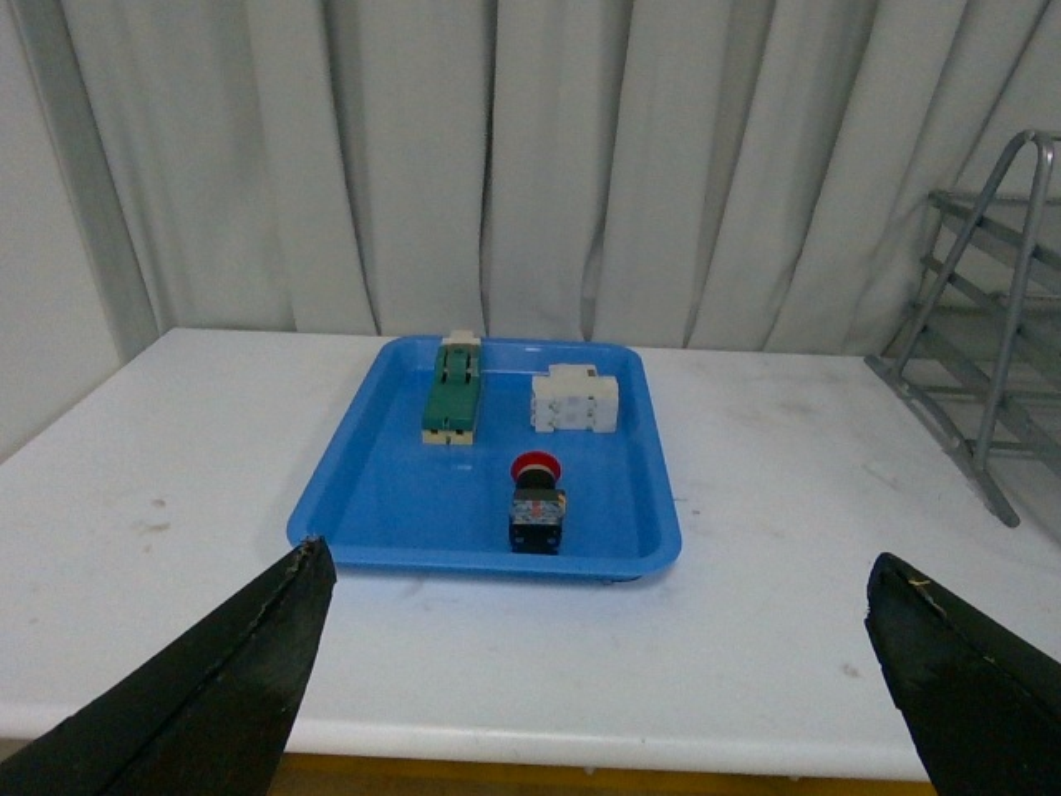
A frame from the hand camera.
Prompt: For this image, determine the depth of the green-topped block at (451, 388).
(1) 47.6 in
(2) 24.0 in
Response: 2

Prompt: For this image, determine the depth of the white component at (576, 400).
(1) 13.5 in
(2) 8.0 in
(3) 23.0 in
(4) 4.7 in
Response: 3

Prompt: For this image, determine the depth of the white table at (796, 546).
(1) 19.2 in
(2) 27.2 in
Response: 1

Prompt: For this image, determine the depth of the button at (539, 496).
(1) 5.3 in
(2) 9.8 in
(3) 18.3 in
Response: 3

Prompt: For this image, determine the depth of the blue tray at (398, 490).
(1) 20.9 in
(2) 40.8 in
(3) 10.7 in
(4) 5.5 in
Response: 1

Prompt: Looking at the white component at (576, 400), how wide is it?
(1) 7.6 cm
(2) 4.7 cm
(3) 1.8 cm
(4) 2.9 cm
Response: 1

